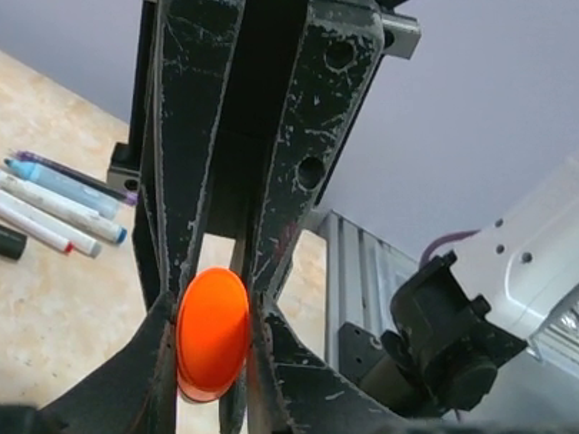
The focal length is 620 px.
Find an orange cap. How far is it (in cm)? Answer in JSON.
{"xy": [213, 311], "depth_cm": 12.6}
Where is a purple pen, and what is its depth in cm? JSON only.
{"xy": [92, 182], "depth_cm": 55.4}
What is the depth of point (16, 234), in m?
0.450
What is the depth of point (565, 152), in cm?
70.0
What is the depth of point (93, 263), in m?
0.493
